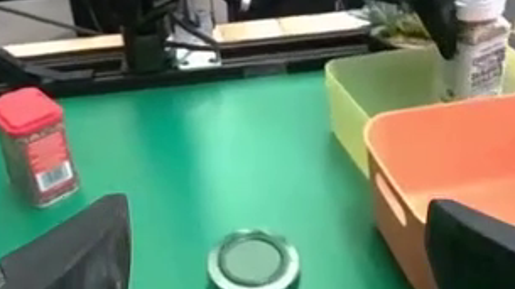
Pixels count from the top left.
Tip to tip, the red paprika tin @ (x=24, y=112) measures about 9.8 centimetres.
